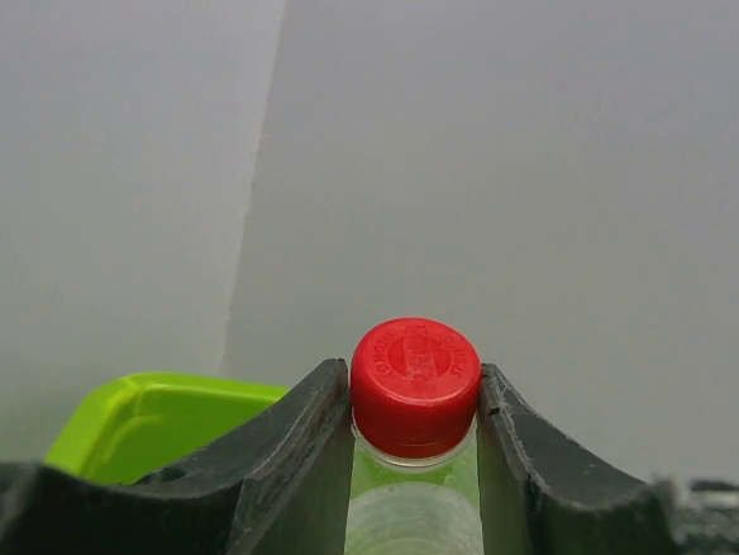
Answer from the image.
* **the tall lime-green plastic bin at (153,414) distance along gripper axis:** 3.1 inches
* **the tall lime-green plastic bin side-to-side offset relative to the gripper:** left by 6.5 inches
